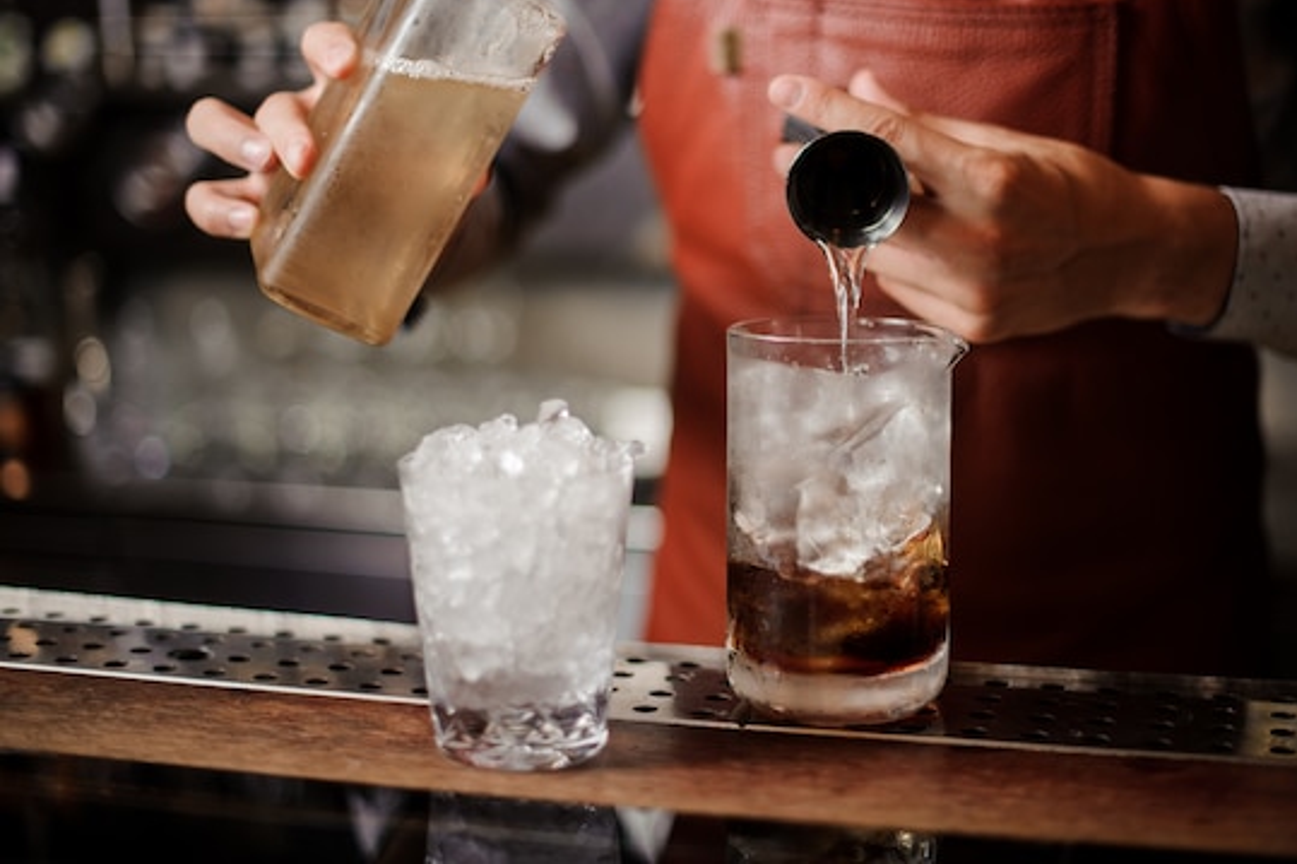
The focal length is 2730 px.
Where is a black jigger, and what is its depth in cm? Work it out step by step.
Position in the image: (848, 188)
Edge pixels: (785, 184), (908, 196)
Span in the image = √((908 - 785)² + (196 - 184)²) = 124 px
True span ≈ 4.7 cm
Depth = focal length · true span / span in the image = 2730 · 4.7 / 124 = 103.5 cm
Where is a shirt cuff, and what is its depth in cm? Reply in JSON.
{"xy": [1295, 273], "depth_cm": 128.0}
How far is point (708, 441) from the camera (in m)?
1.461
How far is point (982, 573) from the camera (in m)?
1.364
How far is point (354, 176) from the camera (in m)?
1.109
